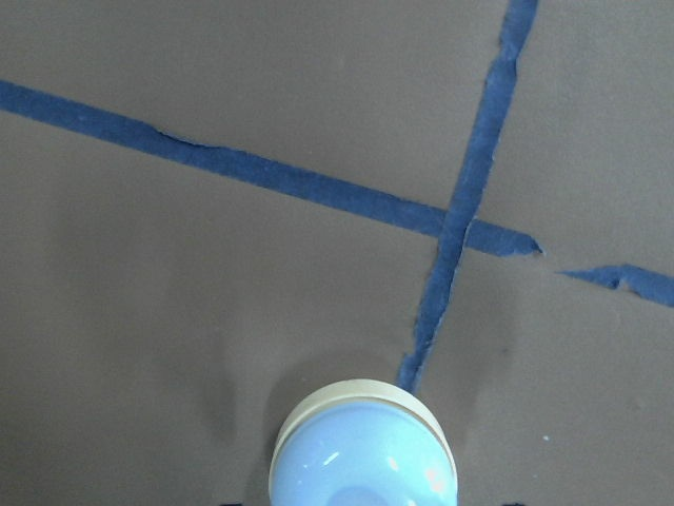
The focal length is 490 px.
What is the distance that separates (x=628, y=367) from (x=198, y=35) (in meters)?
0.192

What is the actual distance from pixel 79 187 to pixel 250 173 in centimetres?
6.1

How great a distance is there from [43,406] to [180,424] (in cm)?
5.2

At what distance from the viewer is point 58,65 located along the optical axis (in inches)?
6.73

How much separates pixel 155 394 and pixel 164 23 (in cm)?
13.2

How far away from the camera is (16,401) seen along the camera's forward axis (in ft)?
0.597

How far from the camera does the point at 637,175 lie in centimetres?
17.0

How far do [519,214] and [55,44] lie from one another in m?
0.173

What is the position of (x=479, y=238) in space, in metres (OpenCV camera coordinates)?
(0.050, -0.006, 0.173)

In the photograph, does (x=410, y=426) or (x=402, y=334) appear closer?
(x=410, y=426)

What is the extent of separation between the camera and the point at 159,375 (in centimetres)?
18.0

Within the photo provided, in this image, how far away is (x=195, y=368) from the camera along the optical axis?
17.9 centimetres

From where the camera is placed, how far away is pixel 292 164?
0.172 meters

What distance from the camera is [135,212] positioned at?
175 millimetres

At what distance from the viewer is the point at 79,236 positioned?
17.6cm

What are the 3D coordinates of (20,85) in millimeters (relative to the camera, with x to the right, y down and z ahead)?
(-112, -60, 172)

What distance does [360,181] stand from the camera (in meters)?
0.172

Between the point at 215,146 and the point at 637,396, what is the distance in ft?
0.577

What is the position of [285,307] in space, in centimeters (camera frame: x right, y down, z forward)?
(-1.9, 1.8, 17.7)
